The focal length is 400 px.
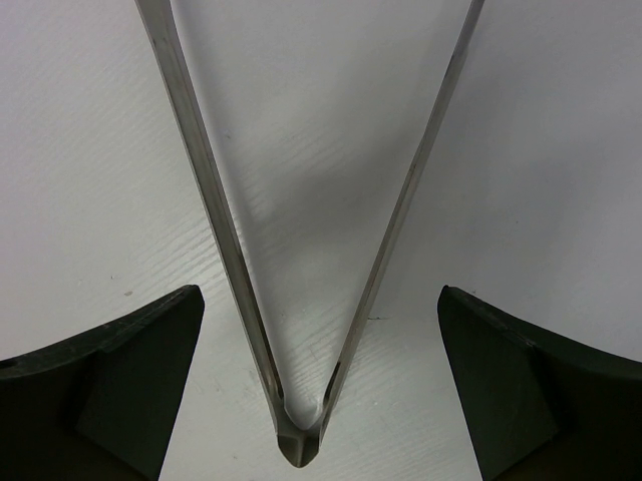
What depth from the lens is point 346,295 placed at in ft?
0.608

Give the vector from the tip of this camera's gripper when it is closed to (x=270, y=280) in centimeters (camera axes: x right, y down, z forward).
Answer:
(-2.2, -0.1, 3.8)

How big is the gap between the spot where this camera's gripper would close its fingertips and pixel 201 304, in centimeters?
4.5

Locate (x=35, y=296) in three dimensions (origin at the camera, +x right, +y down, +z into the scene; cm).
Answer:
(-14.4, 2.9, 20.0)

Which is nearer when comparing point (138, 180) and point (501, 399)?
point (501, 399)

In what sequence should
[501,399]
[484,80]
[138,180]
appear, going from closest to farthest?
[501,399]
[484,80]
[138,180]

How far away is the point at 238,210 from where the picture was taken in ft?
0.596

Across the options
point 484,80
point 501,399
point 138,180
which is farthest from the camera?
point 138,180

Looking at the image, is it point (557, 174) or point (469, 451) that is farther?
point (469, 451)

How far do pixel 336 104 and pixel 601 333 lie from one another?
15.8 cm

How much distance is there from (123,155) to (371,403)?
0.551ft

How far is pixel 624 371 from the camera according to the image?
67mm

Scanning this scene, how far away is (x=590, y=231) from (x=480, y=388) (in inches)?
4.16

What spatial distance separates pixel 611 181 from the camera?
165 millimetres

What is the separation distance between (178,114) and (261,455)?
17.7cm

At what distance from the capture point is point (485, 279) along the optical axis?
0.178 meters

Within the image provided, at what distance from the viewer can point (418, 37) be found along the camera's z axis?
0.525 feet

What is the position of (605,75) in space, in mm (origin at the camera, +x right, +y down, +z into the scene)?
(116, -66, 157)

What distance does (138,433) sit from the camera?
0.330ft

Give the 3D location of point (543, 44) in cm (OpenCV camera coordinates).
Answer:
(9.0, -7.8, 15.7)

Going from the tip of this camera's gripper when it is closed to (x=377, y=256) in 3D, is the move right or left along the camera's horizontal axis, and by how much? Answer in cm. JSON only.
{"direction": "right", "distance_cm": 2.7}

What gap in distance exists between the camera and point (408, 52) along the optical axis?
161mm

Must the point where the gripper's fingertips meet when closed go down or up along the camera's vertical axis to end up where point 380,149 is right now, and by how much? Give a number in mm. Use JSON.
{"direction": "up", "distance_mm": 59}

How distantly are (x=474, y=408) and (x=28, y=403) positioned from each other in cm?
10.7

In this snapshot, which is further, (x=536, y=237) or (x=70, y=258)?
(x=70, y=258)

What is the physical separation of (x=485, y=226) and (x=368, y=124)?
68mm

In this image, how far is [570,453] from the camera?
69 mm
